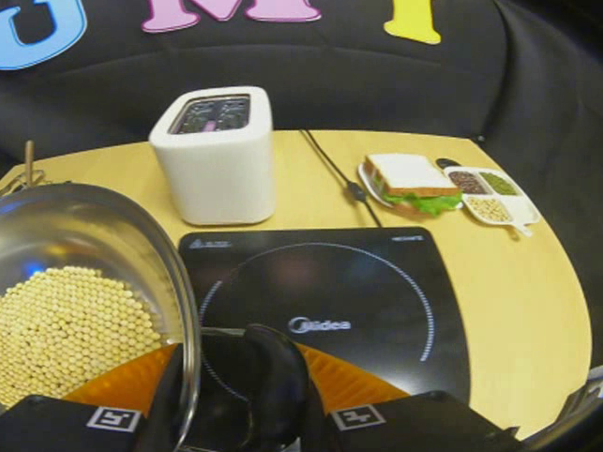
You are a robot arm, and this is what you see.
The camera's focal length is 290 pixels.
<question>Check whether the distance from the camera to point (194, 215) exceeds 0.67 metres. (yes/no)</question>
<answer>No</answer>
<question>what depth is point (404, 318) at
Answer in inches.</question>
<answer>Close to 9.0 inches.</answer>
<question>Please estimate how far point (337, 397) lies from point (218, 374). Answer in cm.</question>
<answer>I get 12.2 centimetres.</answer>
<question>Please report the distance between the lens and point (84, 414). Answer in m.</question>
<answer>Estimated at 0.043 metres.</answer>
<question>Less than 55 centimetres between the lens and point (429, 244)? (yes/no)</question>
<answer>Yes</answer>
